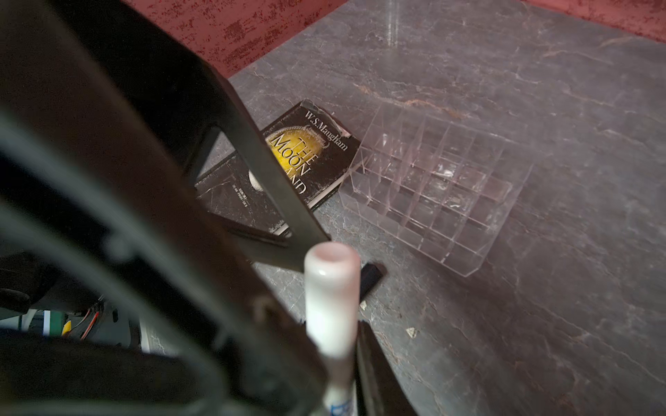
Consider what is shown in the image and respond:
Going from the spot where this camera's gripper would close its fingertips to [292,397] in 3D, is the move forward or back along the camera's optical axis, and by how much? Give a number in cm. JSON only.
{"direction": "back", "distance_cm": 4.3}

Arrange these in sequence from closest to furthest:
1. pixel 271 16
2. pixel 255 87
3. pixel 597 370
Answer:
1. pixel 597 370
2. pixel 255 87
3. pixel 271 16

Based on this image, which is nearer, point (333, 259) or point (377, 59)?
point (333, 259)

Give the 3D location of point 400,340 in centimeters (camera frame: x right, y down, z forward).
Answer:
(6.5, 11.6, 21.3)

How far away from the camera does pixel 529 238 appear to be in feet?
0.75

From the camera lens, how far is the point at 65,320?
0.25 metres

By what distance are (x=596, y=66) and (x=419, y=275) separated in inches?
13.90

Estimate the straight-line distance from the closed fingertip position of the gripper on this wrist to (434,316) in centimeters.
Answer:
16.2

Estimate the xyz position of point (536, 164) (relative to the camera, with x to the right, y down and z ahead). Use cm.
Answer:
(23.2, -4.1, 26.1)

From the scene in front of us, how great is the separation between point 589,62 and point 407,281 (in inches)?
14.54

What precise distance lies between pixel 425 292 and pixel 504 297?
0.07 metres

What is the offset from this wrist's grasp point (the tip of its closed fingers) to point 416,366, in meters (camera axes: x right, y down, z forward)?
(0.076, 0.081, 0.107)

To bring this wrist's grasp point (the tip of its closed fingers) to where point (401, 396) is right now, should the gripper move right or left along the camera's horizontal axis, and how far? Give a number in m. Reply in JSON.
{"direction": "right", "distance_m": 0.018}

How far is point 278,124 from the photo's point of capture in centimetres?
34.5

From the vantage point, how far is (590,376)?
0.18 meters

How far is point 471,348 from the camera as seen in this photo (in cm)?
20.0

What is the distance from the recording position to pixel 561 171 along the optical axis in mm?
251

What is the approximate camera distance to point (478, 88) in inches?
12.75

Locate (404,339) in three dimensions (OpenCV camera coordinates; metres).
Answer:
(0.070, 0.115, 0.213)

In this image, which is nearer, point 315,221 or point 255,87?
point 315,221

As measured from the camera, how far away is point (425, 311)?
21.9 cm

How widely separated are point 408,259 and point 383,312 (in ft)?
0.18

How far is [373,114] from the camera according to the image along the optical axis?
343 millimetres

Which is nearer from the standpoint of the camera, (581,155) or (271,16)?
(581,155)

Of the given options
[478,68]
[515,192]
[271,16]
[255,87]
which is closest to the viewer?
[515,192]

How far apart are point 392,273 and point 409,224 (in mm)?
54

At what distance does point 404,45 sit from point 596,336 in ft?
1.37
